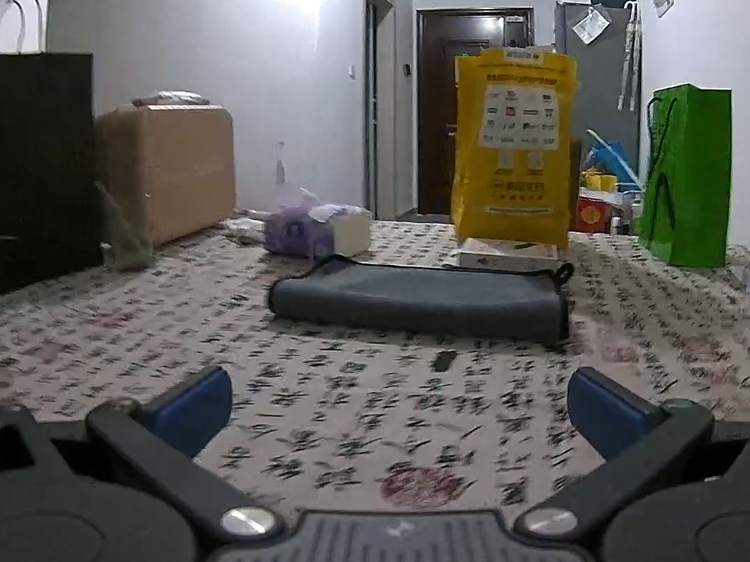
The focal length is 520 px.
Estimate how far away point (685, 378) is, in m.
0.361
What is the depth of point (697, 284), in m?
0.601
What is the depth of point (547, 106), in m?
0.725
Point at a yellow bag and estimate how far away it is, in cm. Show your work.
Position in the image: (510, 192)
Edges: (456, 144), (569, 148)
Size in pixels = √((569 − 456)² + (148 − 144)²) = 113 px
Actual size ≈ 18.1 cm
Depth = focal length × actual size / size in pixels = 520 × 18.1 / 113 = 83.3 cm
